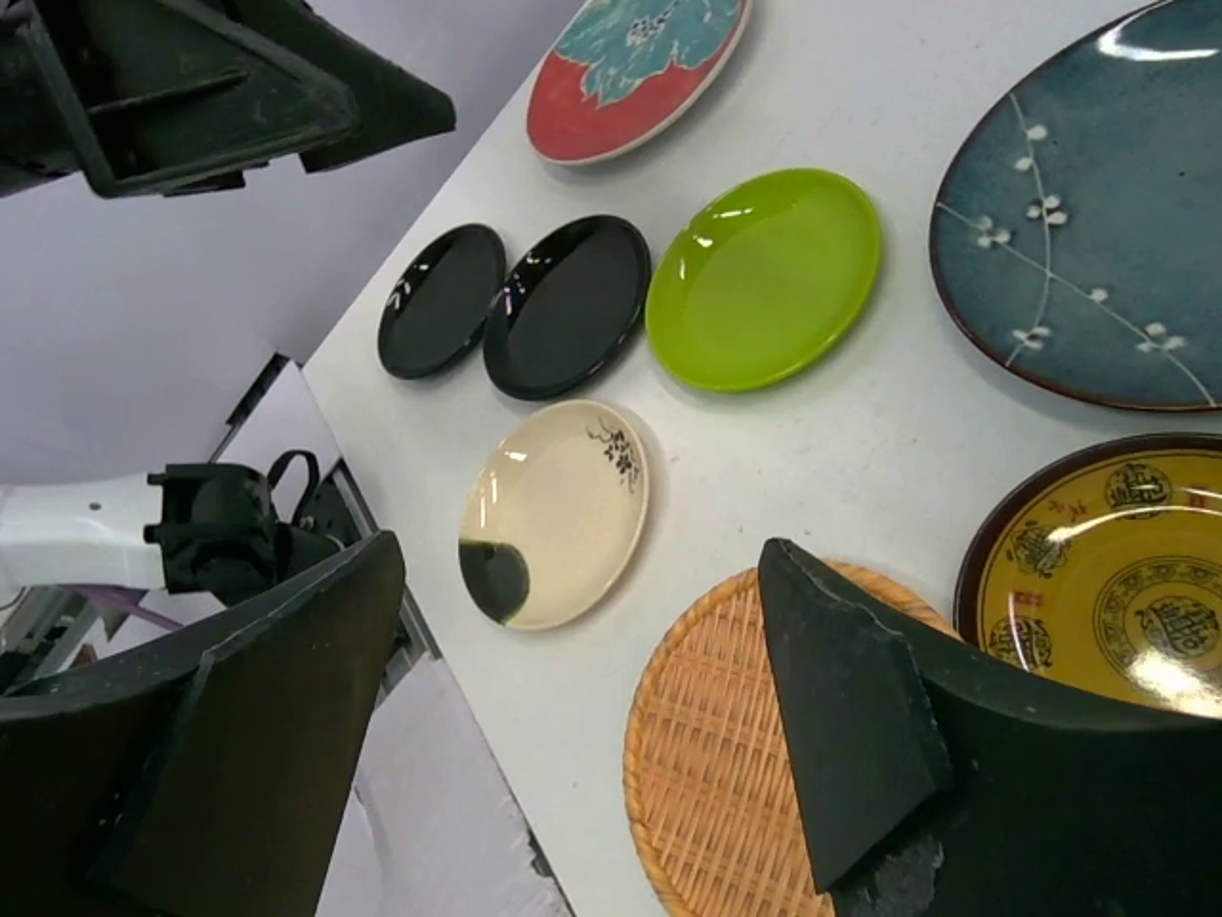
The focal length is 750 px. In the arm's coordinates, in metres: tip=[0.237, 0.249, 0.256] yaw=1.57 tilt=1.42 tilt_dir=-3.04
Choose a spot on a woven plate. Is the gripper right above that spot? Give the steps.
Woven plate: pixel (715, 822)
Spot straight below the gripper: (908, 728)
Error right in the picture ≈ -0.090 m
Error up in the picture ≈ -0.035 m
Picture right, in the arm's axes = (cos(yaw), sin(yaw)) = (cos(1.57), sin(1.57)) = (0.001, 1.000)
Picture up, in the arm's axes = (-sin(yaw), cos(yaw)) = (-1.000, 0.001)
Move = error right · picture right + error up · picture up = -0.090 · (0.001, 1.000) + (-0.035) · (-1.000, 0.001) = (0.035, -0.090) m
Goal = tip + move = (0.237, 0.249) + (0.035, -0.090) = (0.272, 0.159) m
Distance to move = √(0.035² + (-0.090)²) = 0.097 m
Lined up (within 0.02 m)? 0.097 ≥ 0.02, so no
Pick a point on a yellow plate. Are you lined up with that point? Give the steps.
Yellow plate: pixel (1093, 572)
Spot straight below the gripper: (908, 728)
Error right in the picture ≈ 0.085 m
Error up in the picture ≈ 0.052 m
Picture right, in the arm's axes = (cos(yaw), sin(yaw)) = (cos(1.57), sin(1.57)) = (0.001, 1.000)
Picture up, in the arm's axes = (-sin(yaw), cos(yaw)) = (-1.000, 0.001)
Move = error right · picture right + error up · picture up = 0.085 · (0.001, 1.000) + 0.052 · (-1.000, 0.001) = (-0.052, 0.085) m
Goal = tip + move = (0.237, 0.249) + (-0.052, 0.085) = (0.185, 0.334) m
Distance to move = √((-0.052)² + 0.085²) = 0.100 m
Lined up (within 0.02 m)? 0.100 ≥ 0.02, so no
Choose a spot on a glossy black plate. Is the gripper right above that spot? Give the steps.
Glossy black plate: pixel (569, 304)
Spot straight below the gripper: (908, 728)
Error right in the picture ≈ -0.182 m
Error up in the picture ≈ 0.313 m
Picture right, in the arm's axes = (cos(yaw), sin(yaw)) = (cos(1.57), sin(1.57)) = (0.001, 1.000)
Picture up, in the arm's axes = (-sin(yaw), cos(yaw)) = (-1.000, 0.001)
Move = error right · picture right + error up · picture up = -0.182 · (0.001, 1.000) + 0.313 · (-1.000, 0.001) = (-0.313, -0.182) m
Goal = tip + move = (0.237, 0.249) + (-0.313, -0.182) = (-0.076, 0.067) m
Distance to move = √((-0.313)² + (-0.182)²) = 0.362 m
Lined up (within 0.02 m)? 0.362 ≥ 0.02, so no
